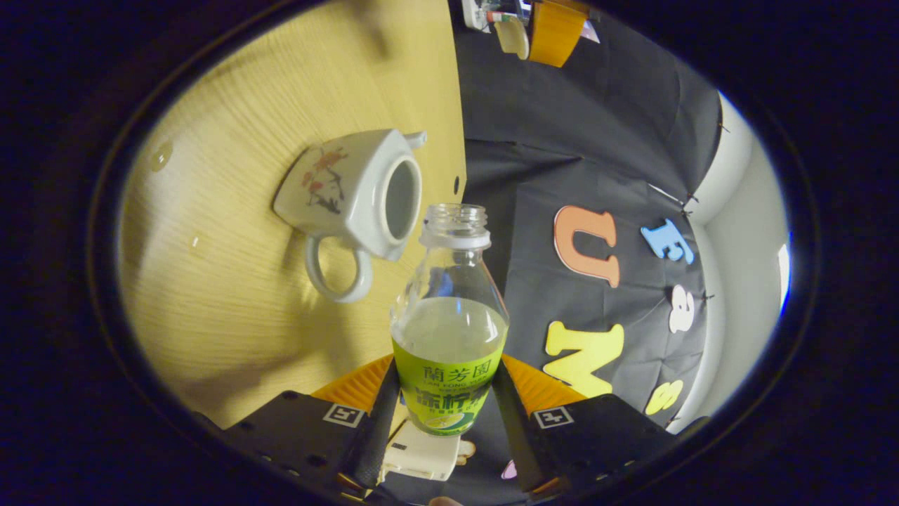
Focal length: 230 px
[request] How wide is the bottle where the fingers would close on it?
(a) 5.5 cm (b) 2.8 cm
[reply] (a)
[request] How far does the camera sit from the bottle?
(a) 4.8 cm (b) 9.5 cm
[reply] (b)
